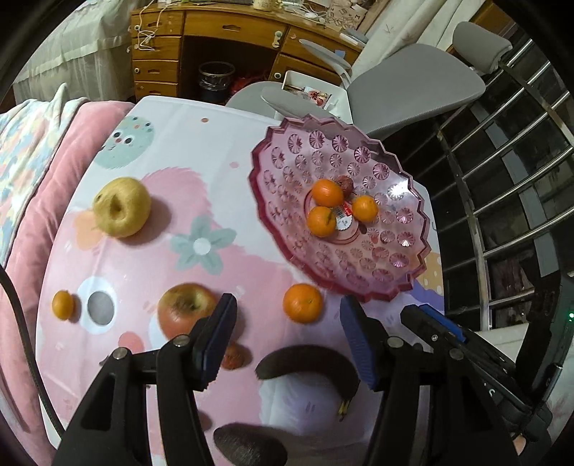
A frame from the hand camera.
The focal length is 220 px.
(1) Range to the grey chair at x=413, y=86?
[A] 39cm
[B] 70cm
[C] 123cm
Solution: [A] 39cm
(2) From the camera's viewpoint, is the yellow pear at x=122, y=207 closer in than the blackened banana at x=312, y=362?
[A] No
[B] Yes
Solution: [B] Yes
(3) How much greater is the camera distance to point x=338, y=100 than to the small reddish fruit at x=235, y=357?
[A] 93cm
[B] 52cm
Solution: [B] 52cm
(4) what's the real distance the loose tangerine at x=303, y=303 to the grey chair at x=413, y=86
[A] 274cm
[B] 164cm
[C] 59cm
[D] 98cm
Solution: [C] 59cm
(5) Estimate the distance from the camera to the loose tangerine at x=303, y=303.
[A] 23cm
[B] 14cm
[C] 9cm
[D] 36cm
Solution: [A] 23cm
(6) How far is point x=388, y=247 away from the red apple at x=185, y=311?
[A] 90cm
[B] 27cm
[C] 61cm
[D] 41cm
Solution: [B] 27cm
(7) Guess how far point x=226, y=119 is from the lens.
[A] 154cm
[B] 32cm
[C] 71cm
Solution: [B] 32cm
